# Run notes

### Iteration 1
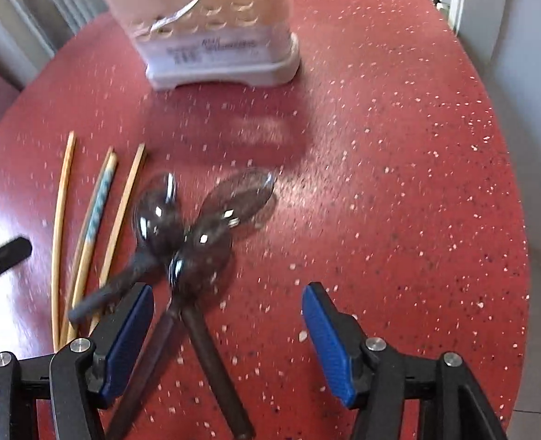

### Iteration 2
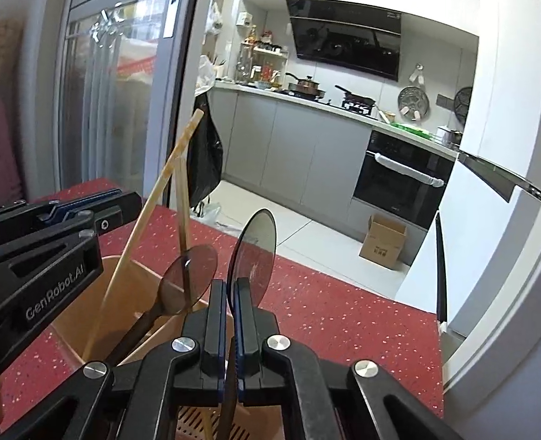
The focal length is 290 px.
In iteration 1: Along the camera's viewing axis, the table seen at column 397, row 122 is 7.9 inches out.
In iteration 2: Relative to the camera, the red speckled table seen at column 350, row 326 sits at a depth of 14.1 inches.
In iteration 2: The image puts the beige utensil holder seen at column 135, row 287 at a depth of 7.0 inches.
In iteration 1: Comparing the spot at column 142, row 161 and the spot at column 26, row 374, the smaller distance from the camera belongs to the spot at column 26, row 374.
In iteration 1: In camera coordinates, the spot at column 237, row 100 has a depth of 9.2 inches.
